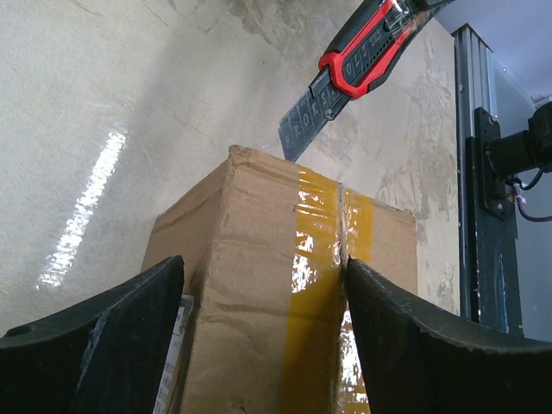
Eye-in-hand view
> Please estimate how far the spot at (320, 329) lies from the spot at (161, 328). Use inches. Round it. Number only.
2
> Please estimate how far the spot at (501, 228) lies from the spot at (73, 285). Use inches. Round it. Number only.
23
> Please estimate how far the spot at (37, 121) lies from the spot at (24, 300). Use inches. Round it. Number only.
4
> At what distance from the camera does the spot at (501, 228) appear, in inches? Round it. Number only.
21
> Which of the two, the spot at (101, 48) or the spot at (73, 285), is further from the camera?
spot at (101, 48)
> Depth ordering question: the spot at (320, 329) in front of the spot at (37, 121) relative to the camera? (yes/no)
yes
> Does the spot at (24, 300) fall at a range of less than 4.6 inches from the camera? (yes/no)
no
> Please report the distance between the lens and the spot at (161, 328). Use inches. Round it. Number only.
5
